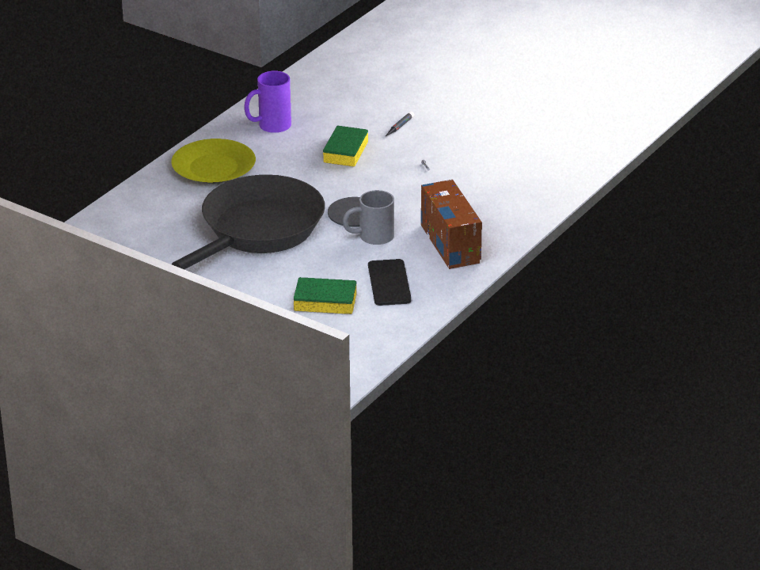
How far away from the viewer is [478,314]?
558.8 centimetres

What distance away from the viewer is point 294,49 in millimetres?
6655

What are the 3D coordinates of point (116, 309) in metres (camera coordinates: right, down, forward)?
(-0.481, 0.046, 4.387)

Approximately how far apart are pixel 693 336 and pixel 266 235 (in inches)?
50.79

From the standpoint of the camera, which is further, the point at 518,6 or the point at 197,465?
the point at 518,6

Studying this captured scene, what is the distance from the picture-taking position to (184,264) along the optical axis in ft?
14.633

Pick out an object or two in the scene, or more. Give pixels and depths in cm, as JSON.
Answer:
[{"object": "box", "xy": [451, 224], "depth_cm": 451.9}, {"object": "mug", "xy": [374, 217], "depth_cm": 459.9}]

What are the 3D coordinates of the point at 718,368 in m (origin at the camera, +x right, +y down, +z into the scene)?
(0.763, 0.188, 5.408)

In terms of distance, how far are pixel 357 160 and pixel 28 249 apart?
76.8 cm

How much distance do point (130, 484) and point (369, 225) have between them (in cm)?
67.8

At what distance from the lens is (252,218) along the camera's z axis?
4.708m

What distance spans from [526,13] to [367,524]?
49.30 inches

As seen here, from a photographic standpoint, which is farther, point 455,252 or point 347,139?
point 347,139

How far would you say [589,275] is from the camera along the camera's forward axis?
18.774ft

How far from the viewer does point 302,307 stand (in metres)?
4.442

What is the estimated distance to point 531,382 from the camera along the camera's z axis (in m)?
5.367

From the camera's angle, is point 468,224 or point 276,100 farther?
point 276,100

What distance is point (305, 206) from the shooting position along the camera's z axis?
15.520ft
